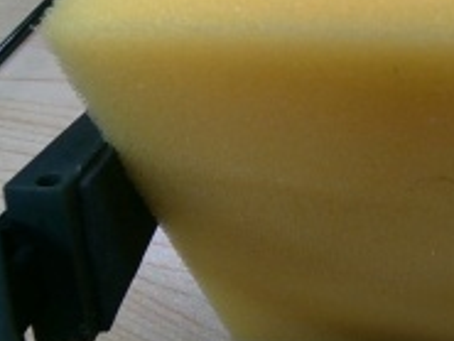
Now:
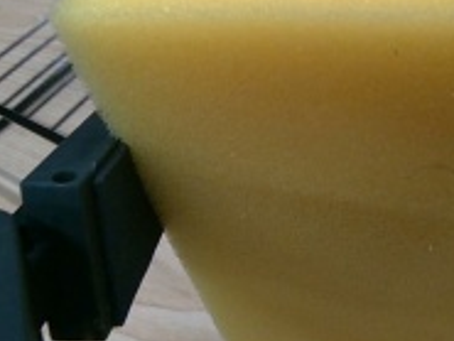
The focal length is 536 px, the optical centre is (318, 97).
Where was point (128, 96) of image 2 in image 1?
on the gripper
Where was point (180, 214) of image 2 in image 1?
on the gripper
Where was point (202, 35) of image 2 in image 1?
moved
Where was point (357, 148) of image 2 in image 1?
moved
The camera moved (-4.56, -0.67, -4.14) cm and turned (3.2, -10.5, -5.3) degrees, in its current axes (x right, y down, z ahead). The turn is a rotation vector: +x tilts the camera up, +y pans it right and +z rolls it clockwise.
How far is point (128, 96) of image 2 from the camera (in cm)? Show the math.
Same point in image 1: it moves with the camera, so can't triangulate
Estimated depth ≈ 5.5 cm
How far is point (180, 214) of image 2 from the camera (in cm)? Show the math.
Same point in image 1: it moves with the camera, so can't triangulate
Estimated depth ≈ 7.4 cm
